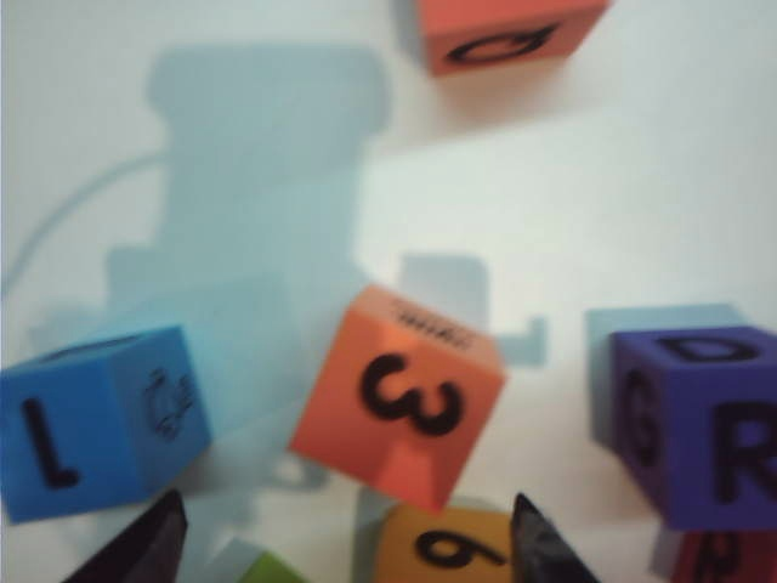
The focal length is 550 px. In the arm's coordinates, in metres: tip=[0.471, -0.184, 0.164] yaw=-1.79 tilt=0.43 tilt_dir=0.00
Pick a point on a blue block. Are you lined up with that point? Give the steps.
Blue block: pixel (695, 403)
Where the gripper would land: (390, 404)
Error right in the picture ≈ 0.085 m
Error up in the picture ≈ 0.004 m
Picture right, in the arm's axes = (cos(yaw), sin(yaw)) = (cos(-1.79), sin(-1.79)) = (-0.217, -0.976)
Picture up, in the arm's axes = (-sin(yaw), cos(yaw)) = (0.976, -0.217)
Move = error right × picture right + error up × picture up = 0.085 × (-0.217, -0.976) + 0.004 × (0.976, -0.217) = (-0.015, -0.084) m
Goal = tip + move = (0.471, -0.184) + (-0.015, -0.084) = (0.456, -0.268) m
Length of the move = √((-0.015)² + (-0.084)²) = 0.085 m
Lined up (within 0.02 m)? 0.085 ≥ 0.02, so no
